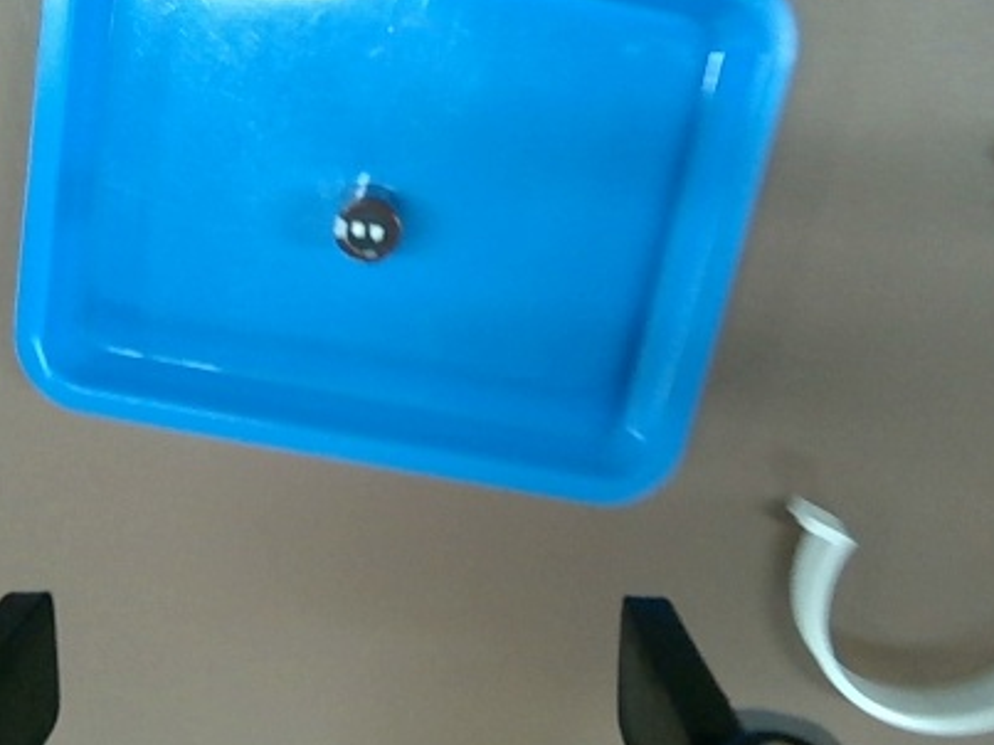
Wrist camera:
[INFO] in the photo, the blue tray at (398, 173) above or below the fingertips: above
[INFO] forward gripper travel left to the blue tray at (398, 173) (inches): 12.3
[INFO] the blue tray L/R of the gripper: right
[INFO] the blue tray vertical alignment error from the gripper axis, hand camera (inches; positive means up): +3.6
